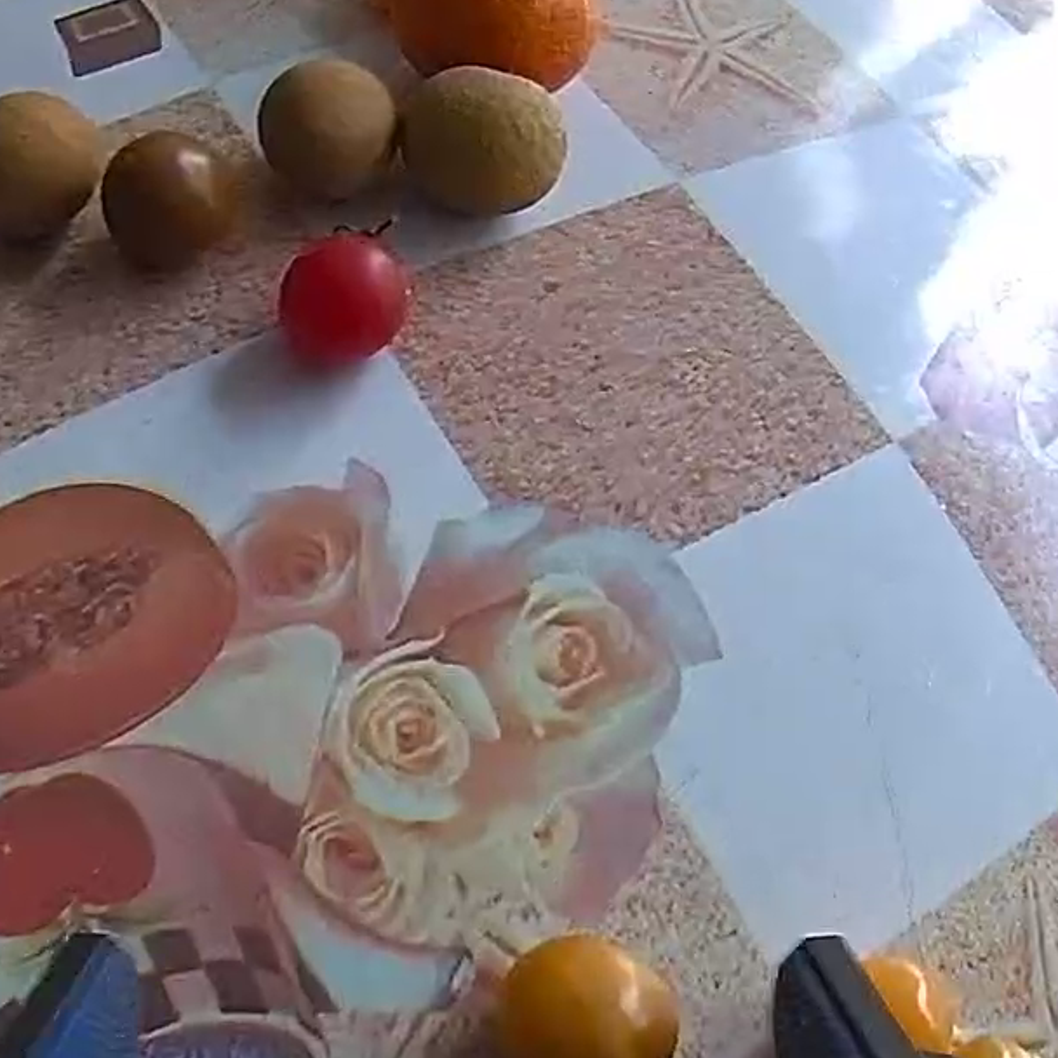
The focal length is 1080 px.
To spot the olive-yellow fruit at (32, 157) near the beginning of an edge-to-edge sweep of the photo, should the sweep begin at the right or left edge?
left
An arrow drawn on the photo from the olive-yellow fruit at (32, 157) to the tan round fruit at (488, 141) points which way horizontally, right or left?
right
